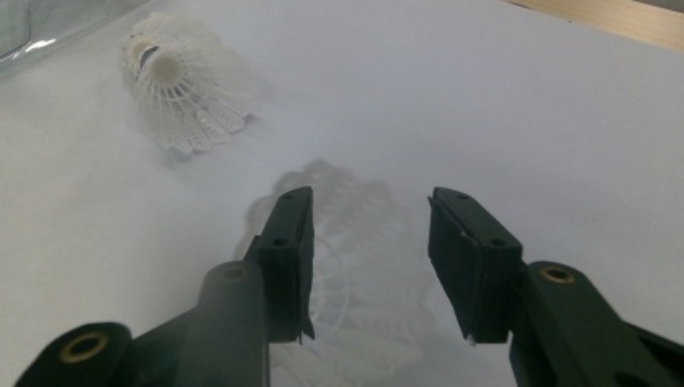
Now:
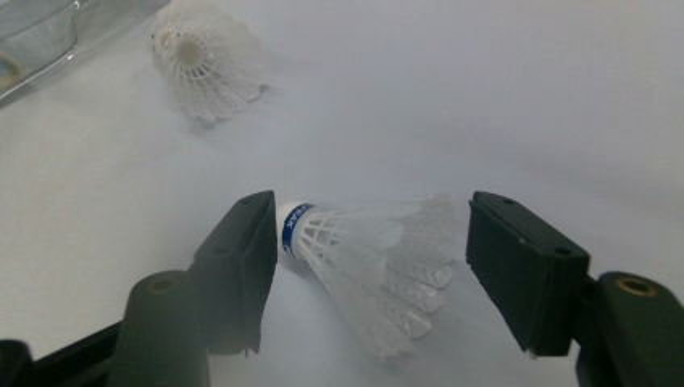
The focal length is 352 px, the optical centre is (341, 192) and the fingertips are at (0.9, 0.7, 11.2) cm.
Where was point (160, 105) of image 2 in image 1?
[128, 126]
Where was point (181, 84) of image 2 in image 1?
[154, 107]
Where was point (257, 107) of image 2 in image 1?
[240, 139]
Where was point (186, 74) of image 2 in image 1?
[161, 95]
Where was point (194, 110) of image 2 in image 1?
[168, 140]
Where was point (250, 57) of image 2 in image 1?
[236, 83]
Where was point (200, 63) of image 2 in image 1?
[178, 82]
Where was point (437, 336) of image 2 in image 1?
out of view
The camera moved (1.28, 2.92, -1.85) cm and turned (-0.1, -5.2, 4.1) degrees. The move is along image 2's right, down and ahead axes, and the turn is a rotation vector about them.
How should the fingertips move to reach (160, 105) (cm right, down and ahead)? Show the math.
Match in image 1: (128, 126)
Lens distortion: small
Corrected for the turn = (128, 126) rotated by (0.1, 5.2, -4.1) degrees = (166, 142)
Parallax in y = 142 - 105 = 37 px
Pixels from centre = 142 - 192 = -50 px
Depth = (focal length · move down - pixels from centre · move ahead) / parallax = (352 · 2.92 - (-50) · (-1.85)) / 37 = (1027.84 - 92.5) / 37 = 935.34 / 37 = 25.3 cm
Right of the camera ≈ -13.1 cm
Down from the camera ≈ -6.4 cm
From the fingertips = (right, down, depth) - fingertips = (-13.1, -6.4, 25.3) - (0.9, 0.7, 11.2) = (-14.0, -7.1, 14.1) cm
Between the fingers? no
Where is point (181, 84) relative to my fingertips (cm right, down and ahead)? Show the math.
Match in image 1: (154, 107)
Lens distortion: small
Corrected for the turn = (154, 107) rotated by (0.1, 5.2, -4.1) degrees = (188, 122)
Parallax in y = 122 - 84 = 38 px
Pixels from centre = 122 - 192 = -70 px
Depth = (focal length · move down - pixels from centre · move ahead) / parallax = (352 · 2.92 - (-70) · (-1.85)) / 38 = (1027.84 - 129.5) / 38 = 898.34 / 38 = 23.6 cm
Right of the camera ≈ -10.9 cm
Down from the camera ≈ -7.4 cm
From the fingertips = (right, down, depth) - fingertips = (-10.9, -7.4, 23.6) - (0.9, 0.7, 11.2) = (-11.8, -8.1, 12.4) cm
Between the fingers? no
